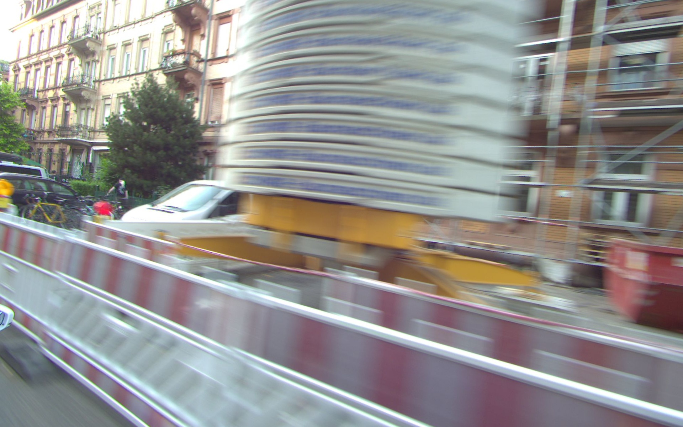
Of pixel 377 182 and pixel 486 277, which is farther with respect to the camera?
pixel 486 277

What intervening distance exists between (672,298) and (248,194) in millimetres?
7023

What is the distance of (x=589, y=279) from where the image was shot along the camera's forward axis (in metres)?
9.73

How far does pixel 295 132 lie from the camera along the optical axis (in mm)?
3523

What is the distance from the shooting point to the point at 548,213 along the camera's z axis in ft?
35.8

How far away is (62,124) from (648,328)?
38521 millimetres

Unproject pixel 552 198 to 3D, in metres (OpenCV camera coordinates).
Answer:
(6.50, -0.75, 10.86)

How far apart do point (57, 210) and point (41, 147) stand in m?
29.3

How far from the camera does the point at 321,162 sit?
339 cm

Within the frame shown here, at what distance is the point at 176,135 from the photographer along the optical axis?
16667mm

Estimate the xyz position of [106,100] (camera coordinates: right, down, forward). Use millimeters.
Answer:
(-17643, -8789, 26142)

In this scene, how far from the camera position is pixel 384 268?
474cm

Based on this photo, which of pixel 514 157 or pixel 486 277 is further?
pixel 486 277

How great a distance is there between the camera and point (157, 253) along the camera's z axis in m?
3.94

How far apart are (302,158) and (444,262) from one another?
348 centimetres

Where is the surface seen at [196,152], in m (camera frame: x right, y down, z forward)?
(-7.43, -3.46, 17.80)

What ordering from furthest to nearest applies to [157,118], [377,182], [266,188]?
[157,118] → [266,188] → [377,182]

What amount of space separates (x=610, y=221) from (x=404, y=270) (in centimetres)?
931

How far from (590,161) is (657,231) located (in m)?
2.48

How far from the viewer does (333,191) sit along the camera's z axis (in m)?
3.35

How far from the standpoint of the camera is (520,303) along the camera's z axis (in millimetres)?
6130

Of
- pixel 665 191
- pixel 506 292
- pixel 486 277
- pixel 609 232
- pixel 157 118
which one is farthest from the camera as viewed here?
pixel 157 118

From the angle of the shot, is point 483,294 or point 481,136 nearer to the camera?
point 481,136
